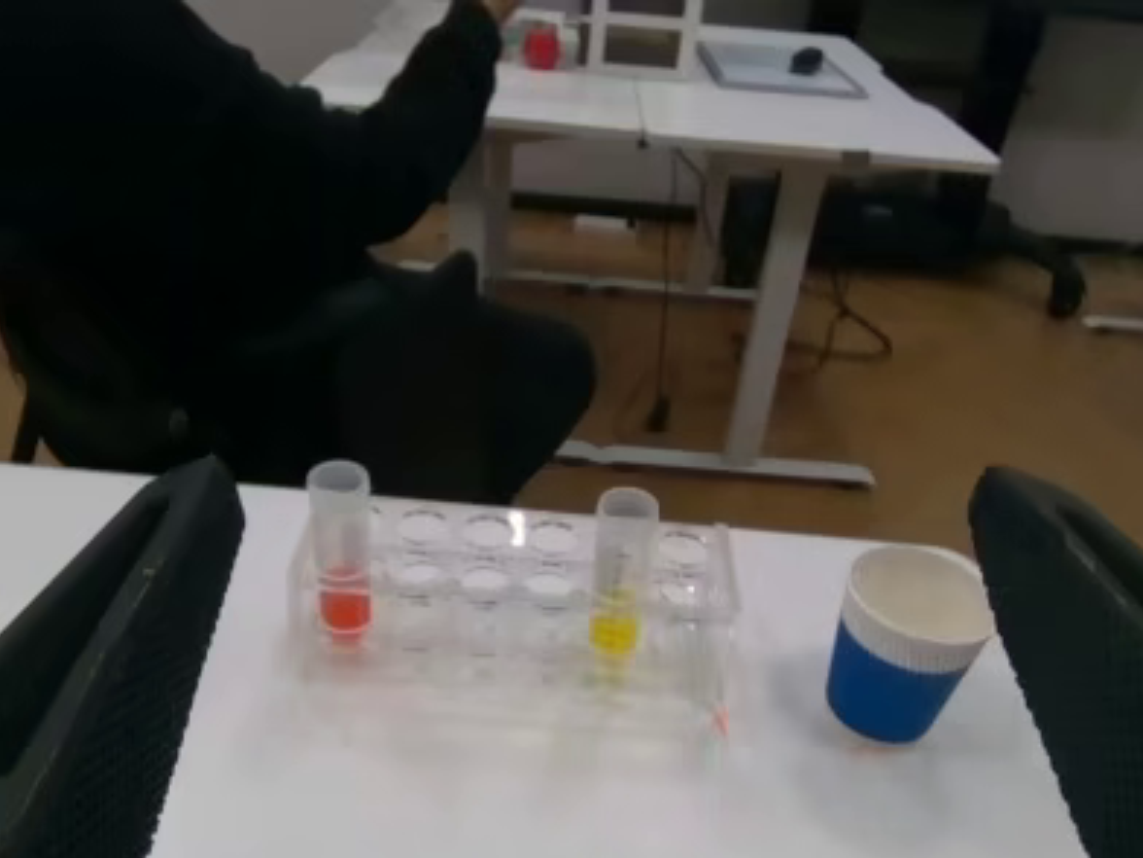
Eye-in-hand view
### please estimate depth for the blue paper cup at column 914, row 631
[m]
0.487 metres

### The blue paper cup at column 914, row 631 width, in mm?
64 millimetres

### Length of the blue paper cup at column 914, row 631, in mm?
102 millimetres

